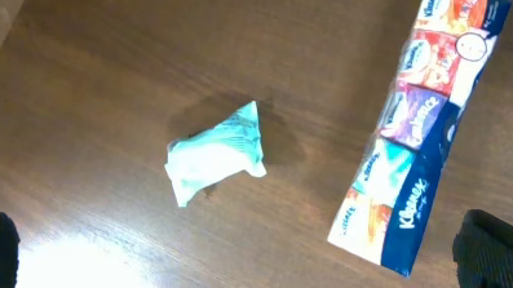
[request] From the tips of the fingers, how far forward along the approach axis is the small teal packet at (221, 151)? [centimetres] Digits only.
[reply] 29.0
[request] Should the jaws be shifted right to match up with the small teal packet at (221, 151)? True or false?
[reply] False
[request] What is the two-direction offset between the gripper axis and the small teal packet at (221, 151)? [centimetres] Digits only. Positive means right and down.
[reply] -3.2, 17.9
